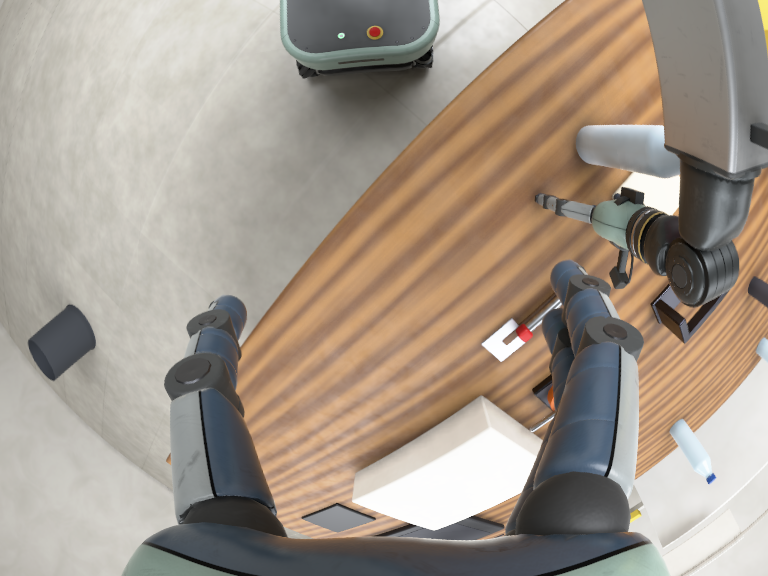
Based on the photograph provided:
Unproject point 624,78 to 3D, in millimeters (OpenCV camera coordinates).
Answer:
(380, -331, 314)

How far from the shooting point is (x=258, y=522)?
4.2cm

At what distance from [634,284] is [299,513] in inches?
45.70

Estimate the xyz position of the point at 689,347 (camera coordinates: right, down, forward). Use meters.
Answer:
(0.780, 0.152, 0.522)

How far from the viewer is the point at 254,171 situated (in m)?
1.129

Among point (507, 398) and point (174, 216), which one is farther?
point (174, 216)

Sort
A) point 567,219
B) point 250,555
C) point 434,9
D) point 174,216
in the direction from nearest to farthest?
1. point 250,555
2. point 567,219
3. point 434,9
4. point 174,216

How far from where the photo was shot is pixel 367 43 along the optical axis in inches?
28.02

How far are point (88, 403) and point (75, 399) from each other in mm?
310

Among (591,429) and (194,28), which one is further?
(194,28)

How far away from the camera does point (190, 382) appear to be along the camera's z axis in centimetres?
7.2

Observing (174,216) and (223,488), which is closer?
(223,488)

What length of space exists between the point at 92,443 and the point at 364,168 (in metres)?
4.003

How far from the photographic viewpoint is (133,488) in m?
2.176

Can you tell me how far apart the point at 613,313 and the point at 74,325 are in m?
2.594

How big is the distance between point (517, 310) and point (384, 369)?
0.837 feet

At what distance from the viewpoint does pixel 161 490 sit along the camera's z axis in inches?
95.45

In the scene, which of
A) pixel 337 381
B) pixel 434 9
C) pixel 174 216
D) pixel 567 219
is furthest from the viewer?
pixel 174 216

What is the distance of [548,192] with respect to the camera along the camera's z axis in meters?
0.408

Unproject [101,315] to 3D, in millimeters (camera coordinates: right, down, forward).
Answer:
(-1883, 183, 1492)

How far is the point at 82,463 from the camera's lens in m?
1.869

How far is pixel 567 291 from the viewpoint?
0.099m

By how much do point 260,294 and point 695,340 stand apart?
5.276 ft
